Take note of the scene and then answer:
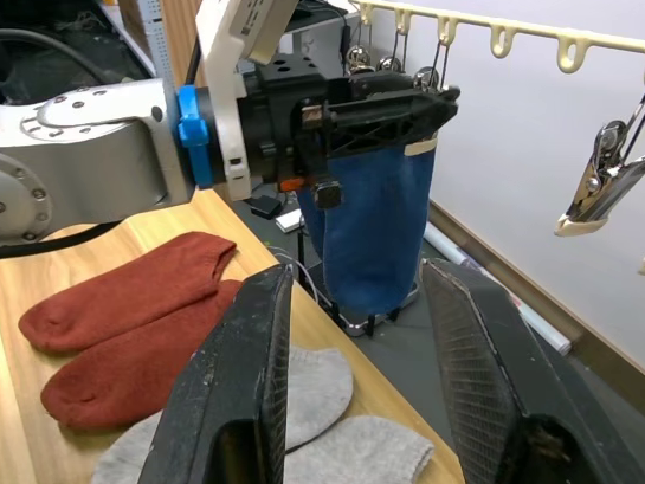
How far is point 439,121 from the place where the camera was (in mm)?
254

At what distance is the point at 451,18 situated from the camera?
9.36 inches

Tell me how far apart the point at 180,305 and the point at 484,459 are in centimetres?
38.5

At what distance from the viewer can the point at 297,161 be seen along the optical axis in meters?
0.235

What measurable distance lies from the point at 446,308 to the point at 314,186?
0.159m

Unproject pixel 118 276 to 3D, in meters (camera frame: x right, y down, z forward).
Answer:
(-0.197, 0.033, 0.443)

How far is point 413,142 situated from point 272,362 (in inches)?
8.27

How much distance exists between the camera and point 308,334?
0.402 metres

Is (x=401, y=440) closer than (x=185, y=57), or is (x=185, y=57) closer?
(x=401, y=440)

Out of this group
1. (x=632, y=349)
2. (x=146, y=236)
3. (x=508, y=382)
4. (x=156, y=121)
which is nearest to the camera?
(x=508, y=382)

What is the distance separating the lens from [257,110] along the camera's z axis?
0.716 ft

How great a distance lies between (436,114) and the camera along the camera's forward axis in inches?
9.83

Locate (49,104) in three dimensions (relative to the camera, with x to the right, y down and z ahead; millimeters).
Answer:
(-123, -62, 202)

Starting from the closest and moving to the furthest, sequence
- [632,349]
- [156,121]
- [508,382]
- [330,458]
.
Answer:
1. [508,382]
2. [156,121]
3. [330,458]
4. [632,349]

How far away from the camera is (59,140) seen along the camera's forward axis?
18.6 cm

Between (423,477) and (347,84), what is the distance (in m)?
0.257

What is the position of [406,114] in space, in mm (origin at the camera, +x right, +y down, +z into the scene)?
(44, -67, 240)

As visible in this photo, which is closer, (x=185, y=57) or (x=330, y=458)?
(x=330, y=458)

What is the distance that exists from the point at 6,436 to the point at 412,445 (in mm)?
289

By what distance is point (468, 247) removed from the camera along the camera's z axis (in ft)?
4.277

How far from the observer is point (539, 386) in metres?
0.063

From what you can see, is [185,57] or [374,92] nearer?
[374,92]

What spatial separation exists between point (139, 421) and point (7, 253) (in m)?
0.180
